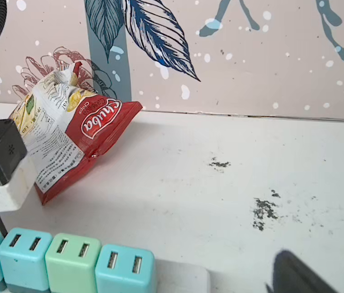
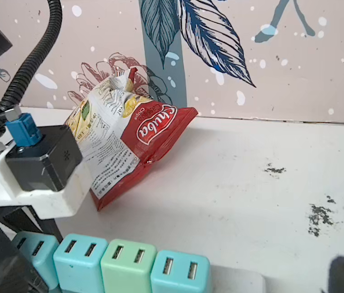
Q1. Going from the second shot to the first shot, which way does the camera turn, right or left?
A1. Right.

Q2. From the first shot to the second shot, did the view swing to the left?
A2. Yes.

